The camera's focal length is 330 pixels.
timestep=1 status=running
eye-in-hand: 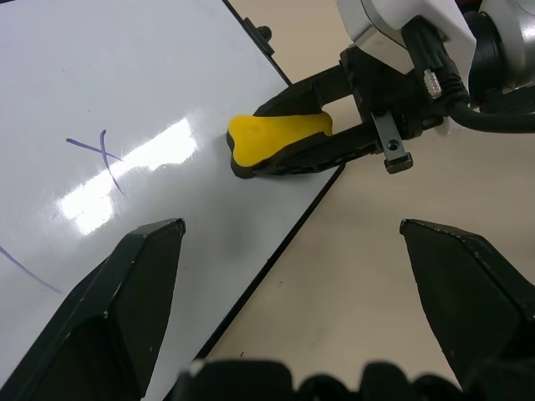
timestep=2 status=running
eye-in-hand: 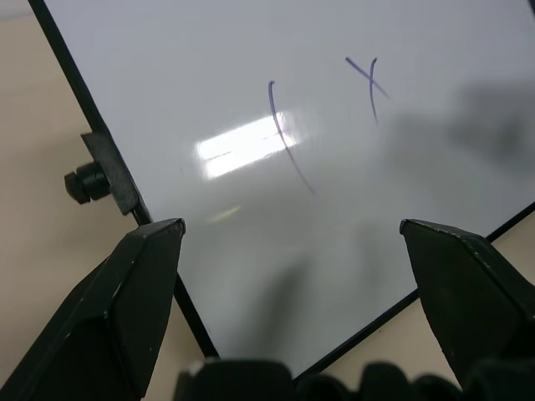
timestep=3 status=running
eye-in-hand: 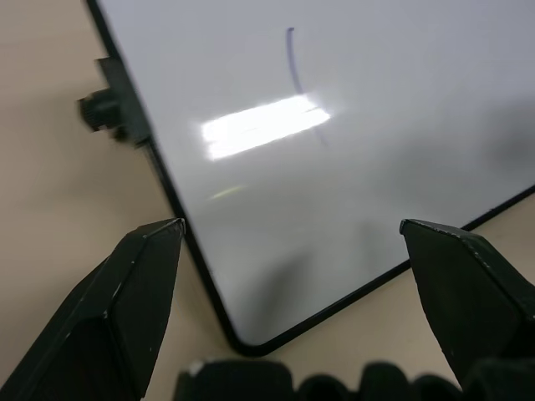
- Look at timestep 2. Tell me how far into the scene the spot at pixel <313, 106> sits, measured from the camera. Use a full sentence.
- The distance from the camera to the spot at pixel <313, 106> comes out to 16.2 cm.
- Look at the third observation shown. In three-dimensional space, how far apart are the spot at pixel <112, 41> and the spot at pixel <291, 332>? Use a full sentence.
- The distance from the spot at pixel <112, 41> to the spot at pixel <291, 332> is 12.7 cm.
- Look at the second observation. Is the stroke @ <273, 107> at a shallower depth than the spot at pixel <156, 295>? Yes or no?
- no
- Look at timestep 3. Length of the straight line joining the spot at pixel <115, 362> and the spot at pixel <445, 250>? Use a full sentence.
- The segment joining the spot at pixel <115, 362> and the spot at pixel <445, 250> has a length of 7.8 cm.
